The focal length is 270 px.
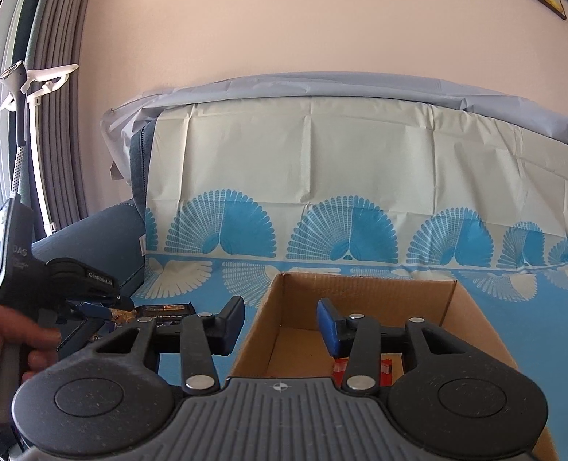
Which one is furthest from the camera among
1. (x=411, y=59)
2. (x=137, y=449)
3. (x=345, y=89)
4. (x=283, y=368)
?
(x=411, y=59)

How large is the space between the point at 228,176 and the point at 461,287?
0.539 meters

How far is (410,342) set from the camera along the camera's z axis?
0.076m

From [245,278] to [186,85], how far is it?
63.9 cm

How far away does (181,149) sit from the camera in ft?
2.084

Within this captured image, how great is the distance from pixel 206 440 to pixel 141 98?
3.021 ft

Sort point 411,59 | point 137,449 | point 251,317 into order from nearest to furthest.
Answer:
point 137,449 < point 251,317 < point 411,59

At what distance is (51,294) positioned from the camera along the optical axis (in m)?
0.176

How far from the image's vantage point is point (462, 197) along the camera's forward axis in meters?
0.588

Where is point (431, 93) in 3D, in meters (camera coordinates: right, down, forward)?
(0.410, -0.386, 0.609)

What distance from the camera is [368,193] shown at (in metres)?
0.626

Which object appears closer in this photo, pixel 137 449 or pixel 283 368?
pixel 137 449

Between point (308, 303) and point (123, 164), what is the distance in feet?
2.086

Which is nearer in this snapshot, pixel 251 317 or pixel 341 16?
pixel 251 317

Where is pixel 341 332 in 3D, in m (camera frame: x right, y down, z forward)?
(0.021, 0.038, 0.095)

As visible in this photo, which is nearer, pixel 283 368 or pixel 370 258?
pixel 283 368

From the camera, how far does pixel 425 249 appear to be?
2.040ft

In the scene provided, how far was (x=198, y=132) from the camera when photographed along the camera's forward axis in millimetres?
633

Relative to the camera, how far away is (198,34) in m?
0.695

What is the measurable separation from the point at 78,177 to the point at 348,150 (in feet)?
3.258

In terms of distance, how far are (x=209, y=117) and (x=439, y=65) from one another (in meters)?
0.744

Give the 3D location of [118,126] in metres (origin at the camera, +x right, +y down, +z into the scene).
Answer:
(-0.504, -0.323, 0.677)

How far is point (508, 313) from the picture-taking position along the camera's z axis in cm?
42.2
